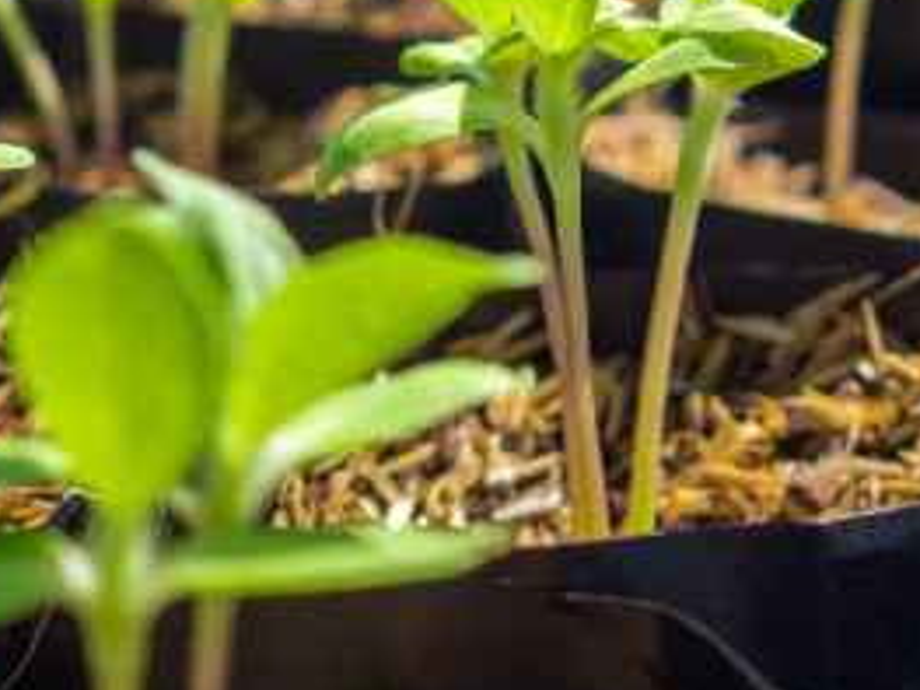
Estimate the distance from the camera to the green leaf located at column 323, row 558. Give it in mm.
200 mm.
